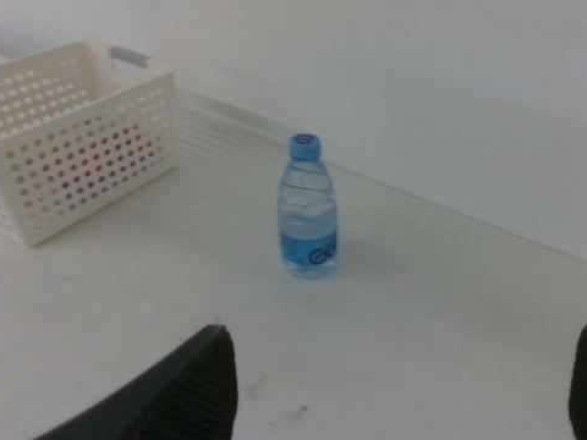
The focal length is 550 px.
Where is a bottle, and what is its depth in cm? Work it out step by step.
Pixel: (306, 194)
Endpoints: (278, 205), (335, 205)
Size in the image = 335 − 278 = 57 px
Physical size ≈ 6.0 cm
Distance from the camera = focal length × physical size ÷ size in the image = 550 × 6.0 ÷ 57 = 57.9 cm
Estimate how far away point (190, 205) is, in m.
0.718
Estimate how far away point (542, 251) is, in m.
0.715
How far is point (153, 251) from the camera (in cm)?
64.1
